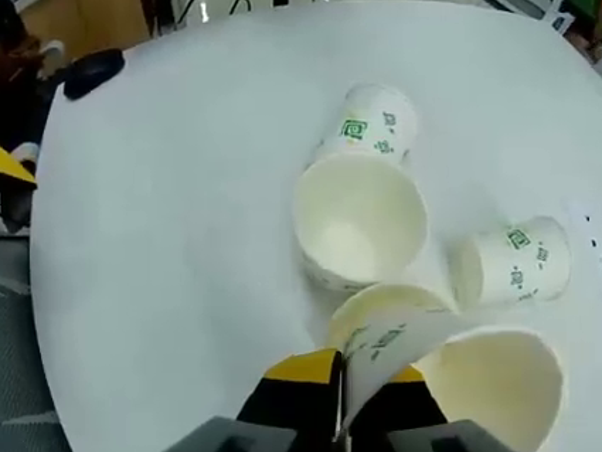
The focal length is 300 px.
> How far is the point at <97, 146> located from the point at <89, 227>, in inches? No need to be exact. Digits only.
4
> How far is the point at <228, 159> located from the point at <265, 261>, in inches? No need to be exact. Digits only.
4
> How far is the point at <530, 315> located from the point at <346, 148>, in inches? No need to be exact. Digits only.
9
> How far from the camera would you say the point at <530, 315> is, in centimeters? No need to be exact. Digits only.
20
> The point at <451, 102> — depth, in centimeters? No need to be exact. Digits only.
30
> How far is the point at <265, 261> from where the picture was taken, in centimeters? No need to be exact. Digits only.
22
